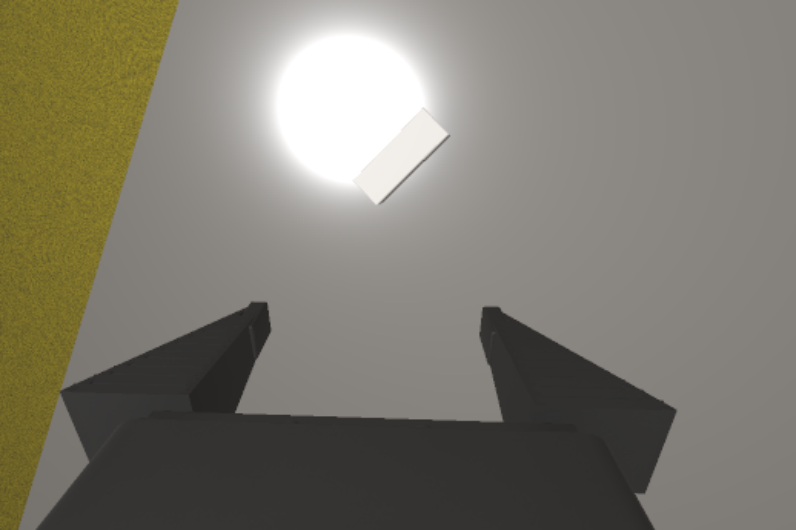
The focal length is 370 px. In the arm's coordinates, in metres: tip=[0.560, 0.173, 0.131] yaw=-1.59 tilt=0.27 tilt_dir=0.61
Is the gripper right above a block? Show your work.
Block: pixel (401, 157)
Going straight down, the gripper lands at: (412, 249)
Gap right in the picture ≈ -0.005 m
Gap up in the picture ≈ 0.068 m
Picture right, in the arm's axes = (cos(yaw), sin(yaw)) = (cos(-1.59), sin(-1.59)) = (-0.019, -1.000)
Picture up, in the arm's axes = (-sin(yaw), cos(yaw)) = (1.000, -0.019)
Move = gap right * picture right + gap up * picture up = -0.005 * (-0.019, -1.000) + 0.068 * (1.000, -0.019) = (0.068, 0.004) m
Goal = tip + move = (0.560, 0.173) + (0.068, 0.004) = (0.628, 0.177) m
Distance to move = sqrt(0.068^2 + 0.004^2) = 0.068 m
Lined up (within 0.02 m)? 0.068 >= 0.02, so no
